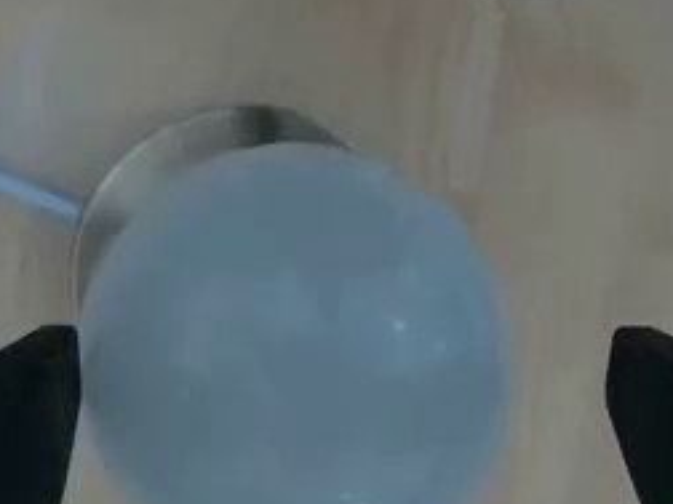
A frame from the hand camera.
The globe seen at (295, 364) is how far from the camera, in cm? Around 11.1 cm
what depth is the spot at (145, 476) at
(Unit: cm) Around 11.3 cm
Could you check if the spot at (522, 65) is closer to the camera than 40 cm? Yep
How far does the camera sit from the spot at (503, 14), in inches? Around 10.2 in
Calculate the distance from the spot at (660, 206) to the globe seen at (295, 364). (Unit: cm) Around 19.0 cm
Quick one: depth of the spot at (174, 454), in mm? Around 112 mm
